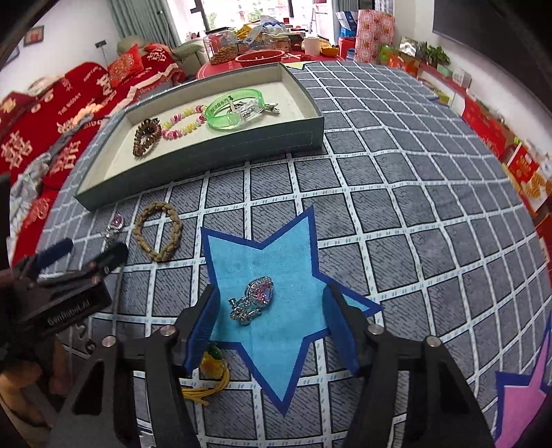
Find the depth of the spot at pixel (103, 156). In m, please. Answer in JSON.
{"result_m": 0.225}

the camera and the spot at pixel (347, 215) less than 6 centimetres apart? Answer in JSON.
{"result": false}

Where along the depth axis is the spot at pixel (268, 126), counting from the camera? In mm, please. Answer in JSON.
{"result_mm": 158}

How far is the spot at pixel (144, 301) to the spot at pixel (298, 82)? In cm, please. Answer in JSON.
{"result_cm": 27.9}

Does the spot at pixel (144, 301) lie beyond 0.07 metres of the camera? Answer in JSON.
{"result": true}

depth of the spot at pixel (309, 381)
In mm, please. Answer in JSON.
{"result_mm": 100}

